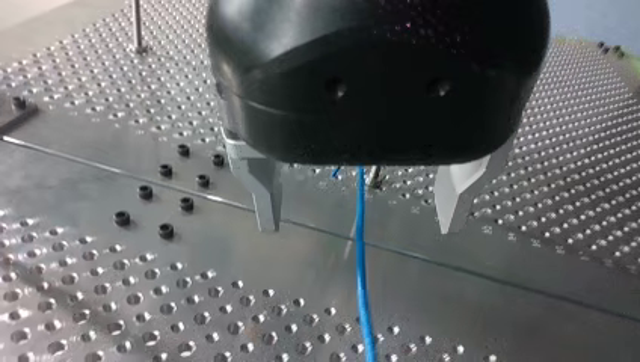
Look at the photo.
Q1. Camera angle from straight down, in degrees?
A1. Roughly 53°.

